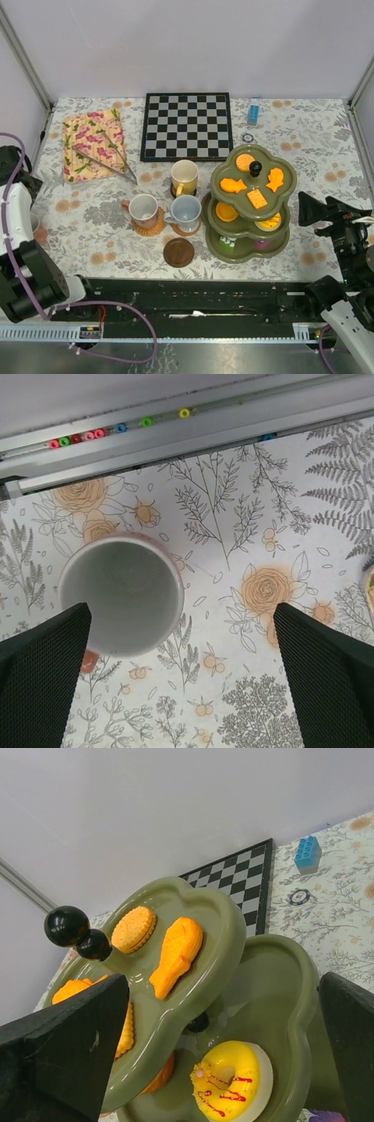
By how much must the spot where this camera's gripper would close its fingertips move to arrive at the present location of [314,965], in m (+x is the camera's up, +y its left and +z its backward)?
(-0.007, -0.096, -0.138)

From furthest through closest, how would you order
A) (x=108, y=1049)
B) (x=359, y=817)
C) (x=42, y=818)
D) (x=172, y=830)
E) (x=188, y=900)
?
(x=42, y=818), (x=172, y=830), (x=359, y=817), (x=188, y=900), (x=108, y=1049)

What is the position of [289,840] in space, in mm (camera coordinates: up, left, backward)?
(215, -233, -745)

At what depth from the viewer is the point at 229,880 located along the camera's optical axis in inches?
28.93

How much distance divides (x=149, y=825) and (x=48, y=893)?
43.6 cm

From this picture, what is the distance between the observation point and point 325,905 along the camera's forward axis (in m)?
0.54

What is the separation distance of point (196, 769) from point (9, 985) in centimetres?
72.5

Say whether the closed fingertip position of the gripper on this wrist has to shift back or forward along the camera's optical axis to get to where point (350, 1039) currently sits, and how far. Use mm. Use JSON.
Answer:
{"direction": "back", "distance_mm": 41}

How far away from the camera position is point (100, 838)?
863 mm

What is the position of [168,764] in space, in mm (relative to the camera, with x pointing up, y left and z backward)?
(343, 35, -684)

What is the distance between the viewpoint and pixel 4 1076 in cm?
7.0

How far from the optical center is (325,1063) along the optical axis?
1.150 feet

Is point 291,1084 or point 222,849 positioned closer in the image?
point 291,1084

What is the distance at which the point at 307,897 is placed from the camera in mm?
583

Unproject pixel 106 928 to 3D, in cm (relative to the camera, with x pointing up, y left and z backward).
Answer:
(0.6, 7.7, -33.9)

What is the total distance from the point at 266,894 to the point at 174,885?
14.40 inches

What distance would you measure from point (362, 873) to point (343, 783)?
0.21m

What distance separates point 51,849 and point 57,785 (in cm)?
19.3

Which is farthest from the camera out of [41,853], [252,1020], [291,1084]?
[41,853]

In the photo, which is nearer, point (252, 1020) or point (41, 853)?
point (252, 1020)

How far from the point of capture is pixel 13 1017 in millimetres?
931

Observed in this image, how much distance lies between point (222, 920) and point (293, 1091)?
0.442 ft

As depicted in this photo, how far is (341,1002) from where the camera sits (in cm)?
11.6

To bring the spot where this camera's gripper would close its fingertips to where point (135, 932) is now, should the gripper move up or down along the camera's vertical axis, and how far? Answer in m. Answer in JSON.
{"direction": "up", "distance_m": 0.022}

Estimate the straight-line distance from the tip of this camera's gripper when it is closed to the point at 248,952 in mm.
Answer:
212

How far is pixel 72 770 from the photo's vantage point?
0.75 m

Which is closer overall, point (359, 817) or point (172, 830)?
point (359, 817)
